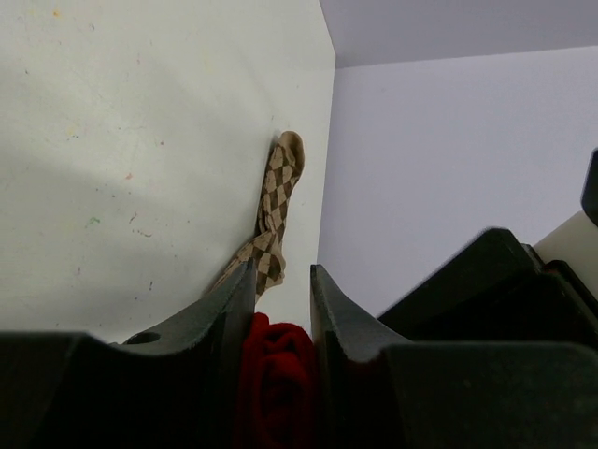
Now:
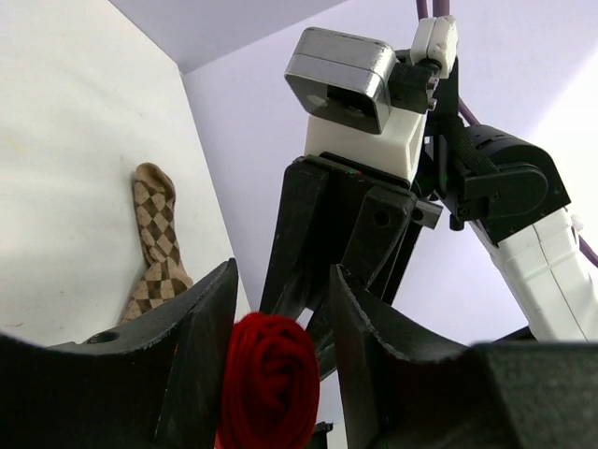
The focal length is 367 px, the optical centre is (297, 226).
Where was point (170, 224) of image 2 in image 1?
[286, 200]
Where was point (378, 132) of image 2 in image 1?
moved
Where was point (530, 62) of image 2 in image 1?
out of view
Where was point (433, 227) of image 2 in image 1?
moved
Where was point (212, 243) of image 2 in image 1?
[306, 237]
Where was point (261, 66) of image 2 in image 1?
[416, 86]
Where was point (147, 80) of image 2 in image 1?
[312, 58]
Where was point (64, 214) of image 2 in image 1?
[216, 147]
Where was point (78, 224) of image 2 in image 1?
[221, 162]
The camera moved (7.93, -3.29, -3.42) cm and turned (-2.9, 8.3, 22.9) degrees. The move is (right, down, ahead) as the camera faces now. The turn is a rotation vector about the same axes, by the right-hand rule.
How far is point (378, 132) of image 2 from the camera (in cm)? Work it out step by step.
Same point in image 1: it moved, so can't triangulate
Depth ≈ 16.7 cm
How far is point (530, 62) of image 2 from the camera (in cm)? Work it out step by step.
Same point in image 1: out of view, so can't triangulate
Depth ≈ 67.9 cm
